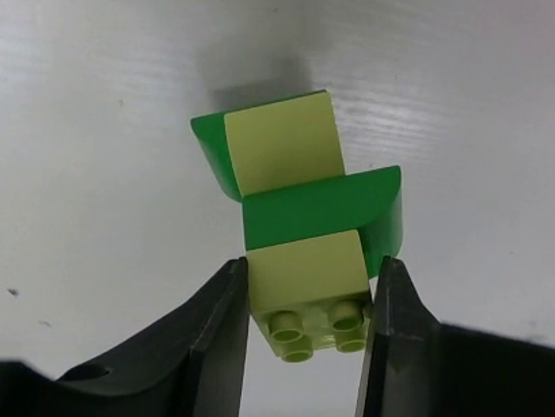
Q1. Of the two, the surface at column 443, row 314 and the surface at column 223, row 29, which is closest to the camera?
A1. the surface at column 223, row 29

Q2. How far back from the lens is the yellow-green lego seen at column 305, row 289? A rough figure will do.
A2. 14 cm

Q3. In this picture, how far from the camera is the surface at column 262, row 6? A rough figure will do.
A3. 18 cm

